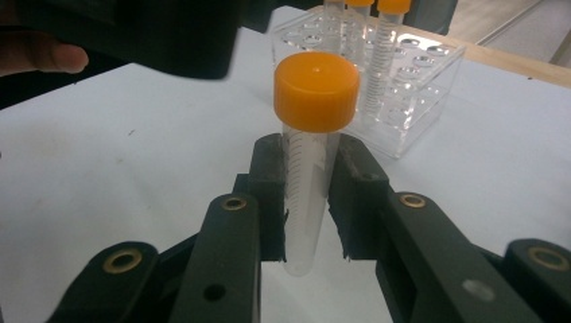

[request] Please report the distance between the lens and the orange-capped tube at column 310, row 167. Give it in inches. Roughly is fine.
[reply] 3 inches or so.
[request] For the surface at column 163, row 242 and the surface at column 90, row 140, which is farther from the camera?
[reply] The surface at column 90, row 140 is farther.
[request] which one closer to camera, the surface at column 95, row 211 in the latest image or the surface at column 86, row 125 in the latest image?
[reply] Should be the surface at column 95, row 211 in the latest image.
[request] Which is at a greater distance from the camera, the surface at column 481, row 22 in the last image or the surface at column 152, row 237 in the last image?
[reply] The surface at column 481, row 22 in the last image is the more distant one.
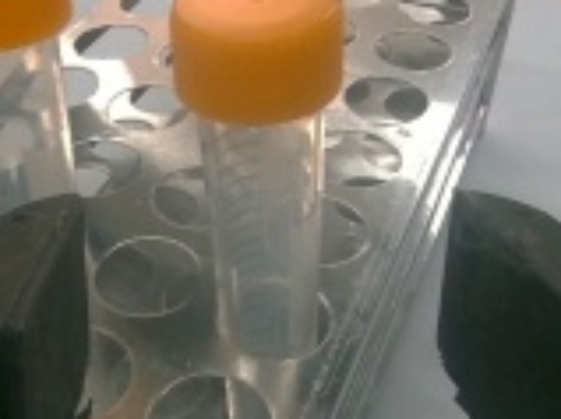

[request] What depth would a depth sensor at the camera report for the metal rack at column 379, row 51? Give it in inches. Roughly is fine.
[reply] Approximately 8 inches.
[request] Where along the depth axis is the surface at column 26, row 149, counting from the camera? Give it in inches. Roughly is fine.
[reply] Approximately 5 inches.
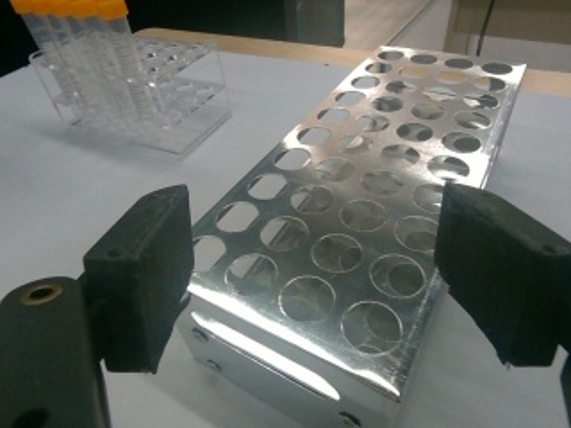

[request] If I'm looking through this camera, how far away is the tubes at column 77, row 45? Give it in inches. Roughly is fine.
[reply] Approximately 12 inches.
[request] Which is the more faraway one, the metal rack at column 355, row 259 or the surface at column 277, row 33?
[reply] The surface at column 277, row 33 is the more distant one.
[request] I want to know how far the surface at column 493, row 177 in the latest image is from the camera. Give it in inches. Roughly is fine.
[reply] Looks like 11 inches.
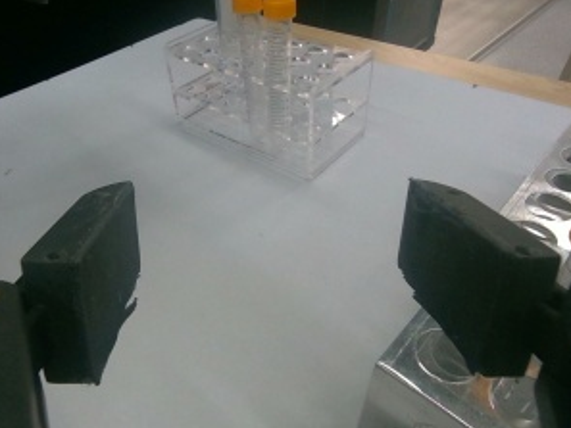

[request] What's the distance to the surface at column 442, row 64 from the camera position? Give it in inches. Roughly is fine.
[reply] 20 inches, roughly.
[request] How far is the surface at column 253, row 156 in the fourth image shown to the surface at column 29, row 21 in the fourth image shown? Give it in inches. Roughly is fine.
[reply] roughly 21 inches
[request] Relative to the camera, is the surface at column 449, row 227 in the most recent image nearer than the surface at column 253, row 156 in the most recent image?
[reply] yes
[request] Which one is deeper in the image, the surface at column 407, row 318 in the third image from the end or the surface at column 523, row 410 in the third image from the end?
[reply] My answer is the surface at column 407, row 318 in the third image from the end.
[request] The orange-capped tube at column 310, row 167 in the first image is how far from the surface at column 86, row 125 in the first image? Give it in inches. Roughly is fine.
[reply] Best guess: 13 inches.
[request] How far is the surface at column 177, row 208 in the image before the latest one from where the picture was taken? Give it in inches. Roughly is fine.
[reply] It's 4 inches away.
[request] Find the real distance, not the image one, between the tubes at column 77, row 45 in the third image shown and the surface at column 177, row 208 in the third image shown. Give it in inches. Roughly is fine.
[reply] I'd say 12 inches.
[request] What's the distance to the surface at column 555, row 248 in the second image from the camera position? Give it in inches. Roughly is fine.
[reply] Approximately 4 inches.
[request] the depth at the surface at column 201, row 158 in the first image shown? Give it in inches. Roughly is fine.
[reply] It's roughly 11 inches from the lens.
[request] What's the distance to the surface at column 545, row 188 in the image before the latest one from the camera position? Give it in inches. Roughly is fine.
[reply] Roughly 11 inches.
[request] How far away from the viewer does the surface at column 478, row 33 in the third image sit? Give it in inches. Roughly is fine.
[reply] I'd estimate 53 inches.
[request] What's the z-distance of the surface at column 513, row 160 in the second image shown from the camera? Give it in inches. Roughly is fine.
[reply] 11 inches or so.
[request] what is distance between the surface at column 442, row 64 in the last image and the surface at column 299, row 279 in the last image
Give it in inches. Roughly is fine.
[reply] Best guess: 15 inches.
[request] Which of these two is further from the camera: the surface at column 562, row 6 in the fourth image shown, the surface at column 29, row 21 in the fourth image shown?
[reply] I'd go with the surface at column 562, row 6 in the fourth image shown.
